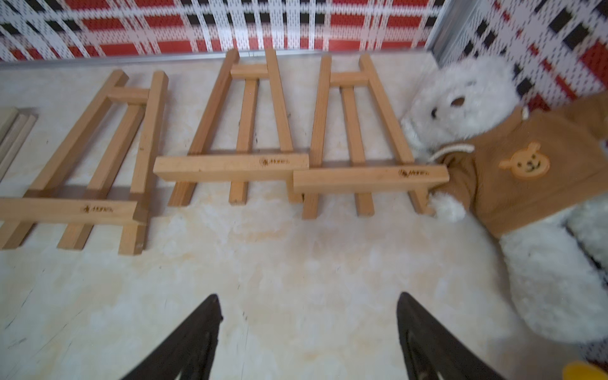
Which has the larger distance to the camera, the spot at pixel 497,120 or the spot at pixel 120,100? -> the spot at pixel 120,100
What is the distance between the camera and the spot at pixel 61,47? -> roughly 43.3 centimeters
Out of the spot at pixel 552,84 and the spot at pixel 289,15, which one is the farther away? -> the spot at pixel 289,15
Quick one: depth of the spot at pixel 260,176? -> roughly 27.6 centimeters
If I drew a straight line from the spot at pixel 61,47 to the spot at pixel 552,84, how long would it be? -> roughly 85.6 centimeters
